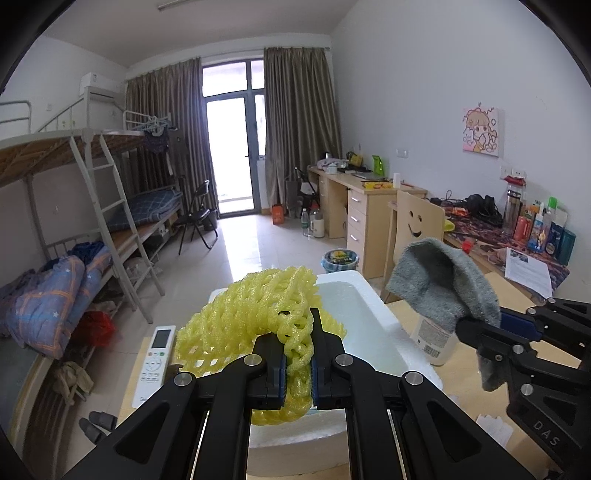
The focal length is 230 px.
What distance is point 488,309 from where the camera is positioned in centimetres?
9.2

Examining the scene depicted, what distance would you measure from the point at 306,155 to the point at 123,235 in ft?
8.58

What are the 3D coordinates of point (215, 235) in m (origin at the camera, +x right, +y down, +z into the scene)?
(-1.067, -0.289, 2.825)

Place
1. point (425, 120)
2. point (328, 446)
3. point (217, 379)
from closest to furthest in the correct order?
point (217, 379), point (328, 446), point (425, 120)

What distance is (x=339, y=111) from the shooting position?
2.82 m

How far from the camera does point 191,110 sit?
8.216 feet

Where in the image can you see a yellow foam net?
[255, 314]

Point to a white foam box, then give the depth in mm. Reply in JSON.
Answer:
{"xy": [373, 314], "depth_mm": 191}

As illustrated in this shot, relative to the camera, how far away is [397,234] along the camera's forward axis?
3.552ft

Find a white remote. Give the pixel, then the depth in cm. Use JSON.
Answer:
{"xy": [155, 358], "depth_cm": 29.8}

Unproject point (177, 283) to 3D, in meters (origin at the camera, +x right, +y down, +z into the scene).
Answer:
(-1.075, 0.238, 1.837)

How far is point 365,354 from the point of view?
0.20 metres

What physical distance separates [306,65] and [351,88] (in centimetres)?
88.5

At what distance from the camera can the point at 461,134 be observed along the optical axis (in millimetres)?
991

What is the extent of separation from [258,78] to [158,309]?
3324mm

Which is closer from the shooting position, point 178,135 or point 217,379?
point 217,379

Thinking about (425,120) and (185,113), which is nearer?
(425,120)

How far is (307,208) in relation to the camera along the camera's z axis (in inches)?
109.59

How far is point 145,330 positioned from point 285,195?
248.6cm

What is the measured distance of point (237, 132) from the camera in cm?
296.2
